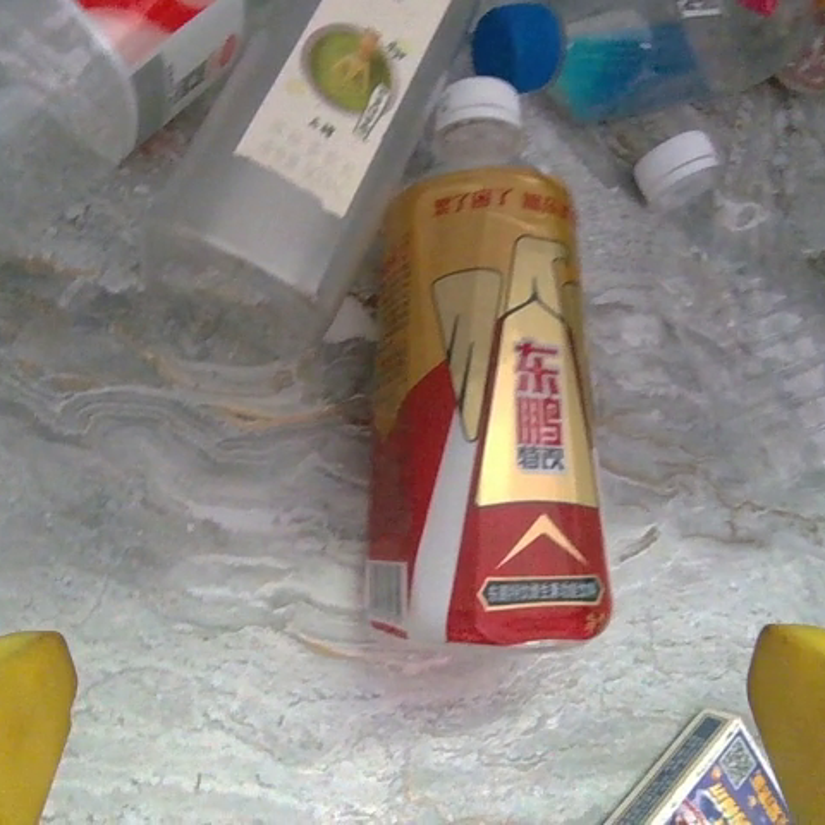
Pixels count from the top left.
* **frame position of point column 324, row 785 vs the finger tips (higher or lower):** Lower
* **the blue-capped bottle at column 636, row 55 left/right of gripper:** Right
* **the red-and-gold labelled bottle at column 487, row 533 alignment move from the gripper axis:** Right 2 centimeters; down 3 centimeters
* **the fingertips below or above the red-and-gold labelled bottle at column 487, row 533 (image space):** Below
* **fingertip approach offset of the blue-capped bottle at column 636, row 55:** 22 centimeters
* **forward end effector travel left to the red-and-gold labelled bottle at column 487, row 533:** 8 centimeters
